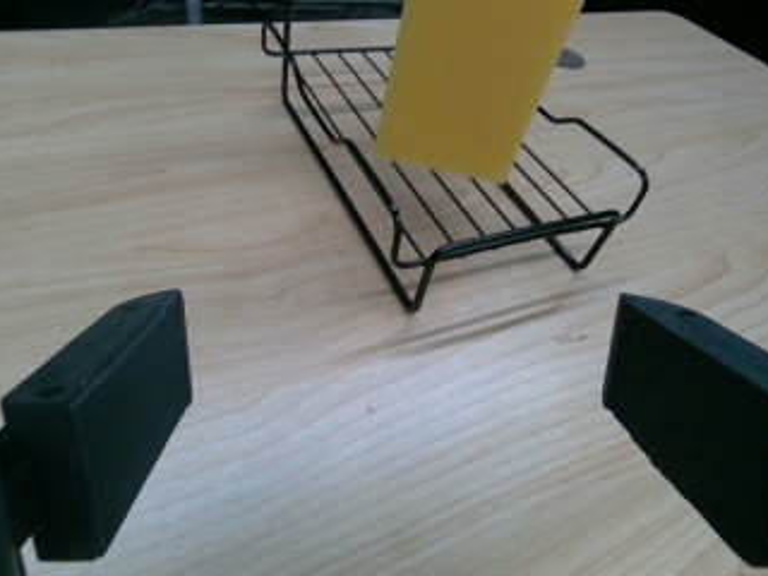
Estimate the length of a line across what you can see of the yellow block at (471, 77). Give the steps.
Actual span ≈ 6.6 cm
Endpoints: (395, 61), (540, 92)
Span in the image = √((540 − 395)² + (92 − 61)²) = 148 px
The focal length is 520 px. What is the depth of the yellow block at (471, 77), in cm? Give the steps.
Distance = focal length × actual span / span in the image = 520 × 6.6 / 148 = 23.2 cm
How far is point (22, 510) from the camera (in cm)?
6.2
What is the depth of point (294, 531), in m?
0.180
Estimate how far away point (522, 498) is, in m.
0.199
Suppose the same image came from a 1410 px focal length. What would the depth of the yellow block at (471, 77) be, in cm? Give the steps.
Distance = focal length × actual span / span in the image = 1410 × 6.6 / 148 = 62.9 cm
